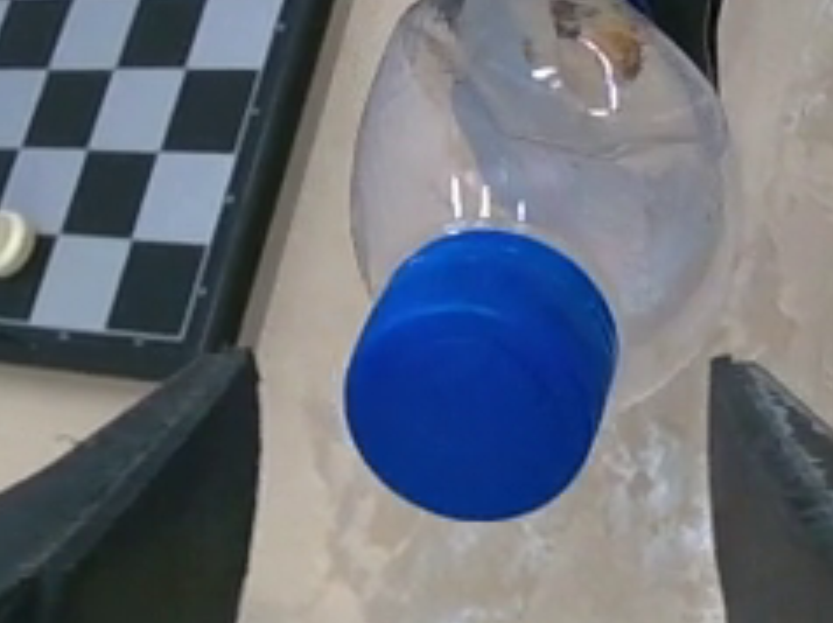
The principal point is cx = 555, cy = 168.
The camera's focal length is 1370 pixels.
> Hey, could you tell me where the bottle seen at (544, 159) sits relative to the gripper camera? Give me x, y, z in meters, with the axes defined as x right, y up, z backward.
(-0.001, 0.001, -0.189)
